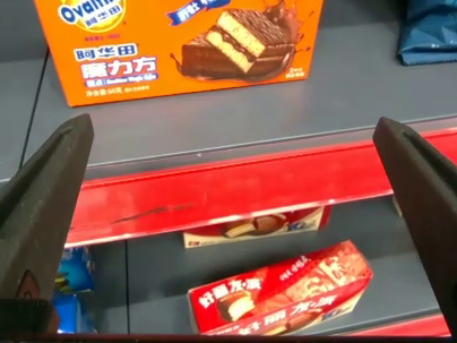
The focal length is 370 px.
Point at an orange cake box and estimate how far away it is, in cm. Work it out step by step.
Position in the image: (180, 14)
Opposite edges: (41, 20), (318, 20)
Apparent span = 318 - 41 = 277 px
Physical span ≈ 17.5 cm
Depth = focal length × physical span / apparent span = 370 × 17.5 / 277 = 23.4 cm
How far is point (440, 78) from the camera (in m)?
0.277
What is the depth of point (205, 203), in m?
0.240
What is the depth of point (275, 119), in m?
0.247
